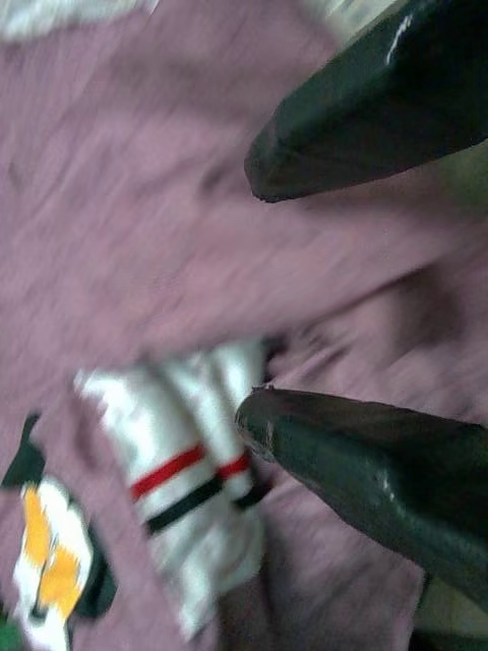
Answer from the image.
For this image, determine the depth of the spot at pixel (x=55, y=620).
~34.7 cm.
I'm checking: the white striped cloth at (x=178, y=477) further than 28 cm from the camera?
No.
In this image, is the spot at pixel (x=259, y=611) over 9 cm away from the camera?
Yes.
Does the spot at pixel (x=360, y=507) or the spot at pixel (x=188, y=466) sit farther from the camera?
The spot at pixel (x=188, y=466).
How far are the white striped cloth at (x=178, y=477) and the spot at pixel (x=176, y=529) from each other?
~2.1 cm.
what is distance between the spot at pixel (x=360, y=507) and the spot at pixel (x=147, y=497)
~14.2 cm.
